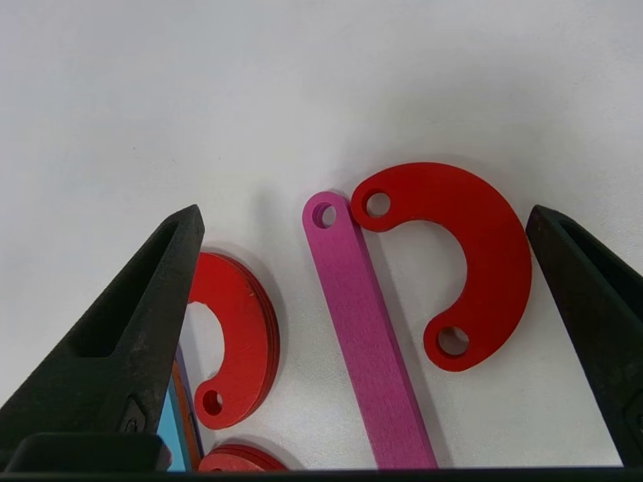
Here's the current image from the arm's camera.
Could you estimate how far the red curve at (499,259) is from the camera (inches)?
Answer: Somewhere near 5 in.
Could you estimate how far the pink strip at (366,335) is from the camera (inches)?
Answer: Somewhere near 6 in.
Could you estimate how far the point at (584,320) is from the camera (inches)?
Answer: Somewhere near 4 in.
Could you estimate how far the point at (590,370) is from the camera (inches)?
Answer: Somewhere near 4 in.
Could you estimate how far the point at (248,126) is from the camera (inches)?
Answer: Somewhere near 7 in.
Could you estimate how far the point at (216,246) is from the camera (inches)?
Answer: Somewhere near 7 in.
